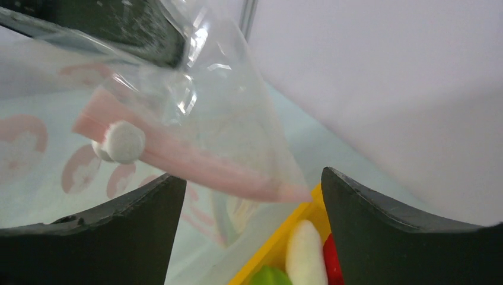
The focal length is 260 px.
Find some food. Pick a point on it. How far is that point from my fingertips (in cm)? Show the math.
Where the fingertips would meet: pixel (252, 173), depth ≈ 14.9 cm
Food: pixel (306, 271), depth ≈ 35.2 cm
Forward = object depth − fingertip depth = 35.2 − 14.9 = 20.3 cm
Right of the fingertips ≈ 7.4 cm
Down from the fingertips ≈ 16.0 cm
Straight-line distance = √(forward² + right² + down²) = √(20.3² + 7.4² + 16.0²) = 26.9 cm
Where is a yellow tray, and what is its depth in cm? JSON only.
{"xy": [269, 255], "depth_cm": 36.0}
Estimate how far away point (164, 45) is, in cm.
9.7
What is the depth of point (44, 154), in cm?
44.6
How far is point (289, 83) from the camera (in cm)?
80.3
